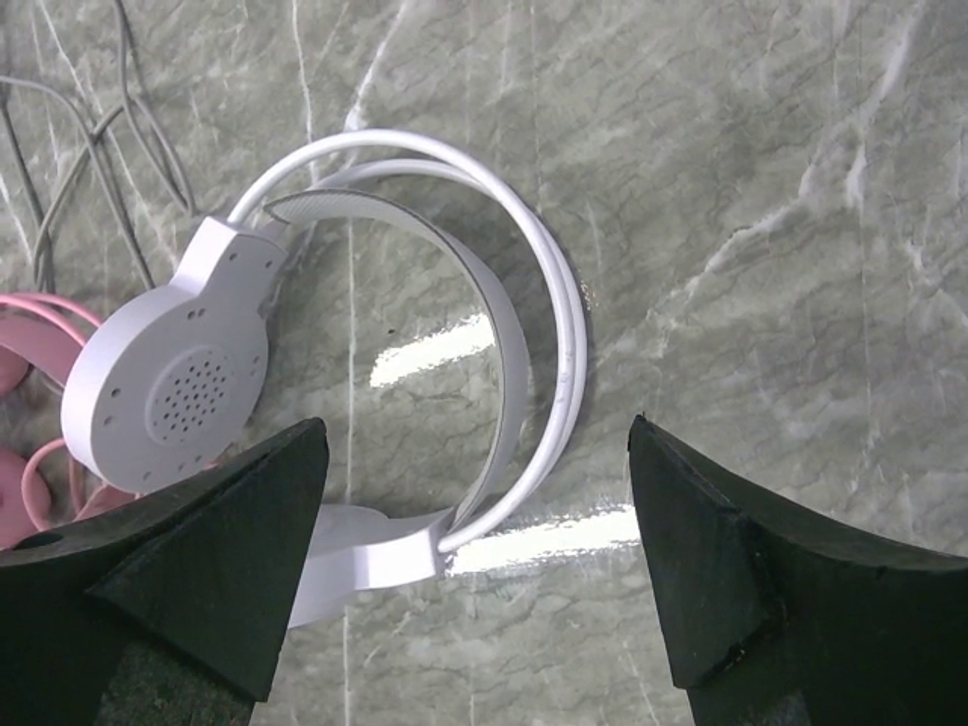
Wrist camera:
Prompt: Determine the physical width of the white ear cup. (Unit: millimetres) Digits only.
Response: 115

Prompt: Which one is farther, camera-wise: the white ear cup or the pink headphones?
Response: pink headphones

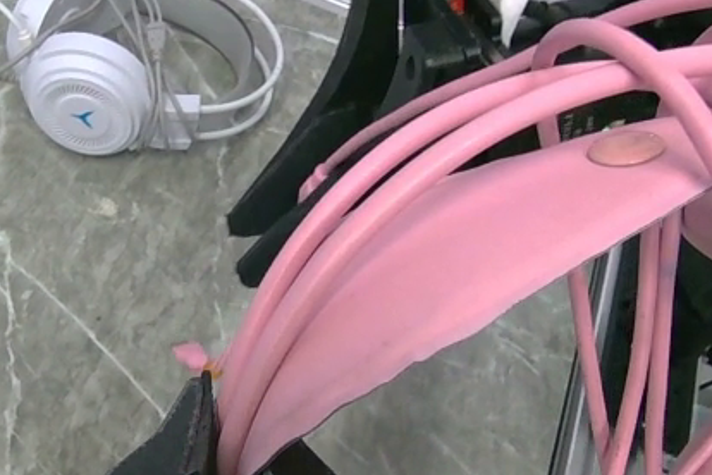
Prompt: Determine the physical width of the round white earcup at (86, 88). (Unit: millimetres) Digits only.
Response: 87

